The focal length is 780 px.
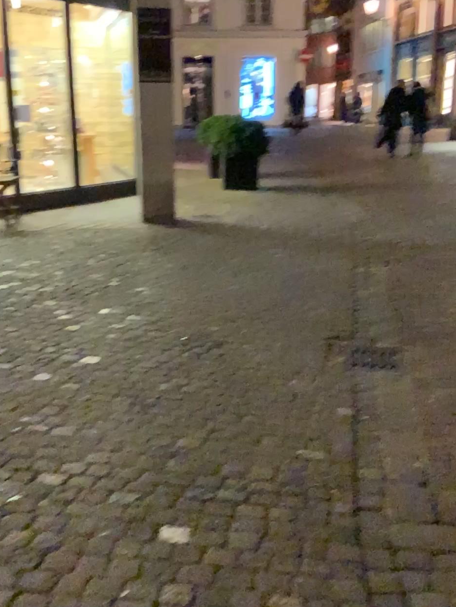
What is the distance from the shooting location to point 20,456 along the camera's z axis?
9.47 feet

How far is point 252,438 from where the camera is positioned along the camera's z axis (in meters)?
3.14

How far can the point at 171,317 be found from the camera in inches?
186

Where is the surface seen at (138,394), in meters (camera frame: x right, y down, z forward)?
(-0.41, 0.41, 3.54)

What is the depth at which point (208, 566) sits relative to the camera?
2274 millimetres

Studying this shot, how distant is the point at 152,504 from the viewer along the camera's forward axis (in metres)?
2.60

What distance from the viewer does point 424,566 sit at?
2.30 meters

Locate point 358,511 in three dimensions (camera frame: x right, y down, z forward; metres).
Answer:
(0.44, 0.70, 2.61)

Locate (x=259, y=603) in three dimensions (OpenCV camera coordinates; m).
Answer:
(0.09, 0.82, 2.11)

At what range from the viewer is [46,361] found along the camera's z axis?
390cm

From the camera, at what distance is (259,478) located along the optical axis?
9.24 ft

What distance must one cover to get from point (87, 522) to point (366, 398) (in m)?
1.57

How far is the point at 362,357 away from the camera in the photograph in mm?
4127
